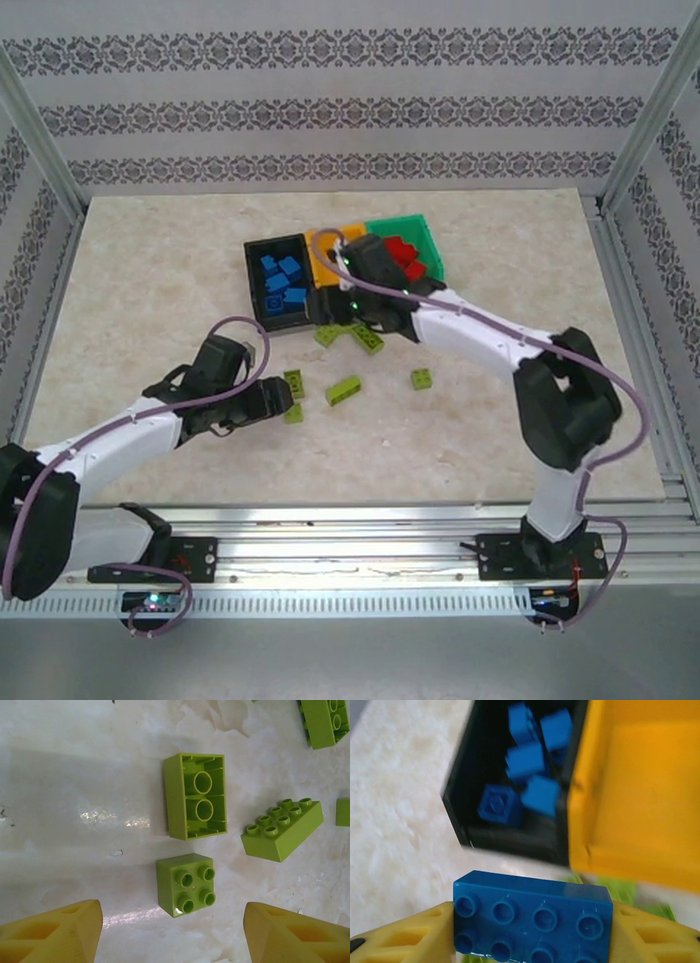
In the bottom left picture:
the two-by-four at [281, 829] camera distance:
158 millimeters
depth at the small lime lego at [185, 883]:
126 millimeters
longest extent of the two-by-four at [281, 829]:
66 millimeters
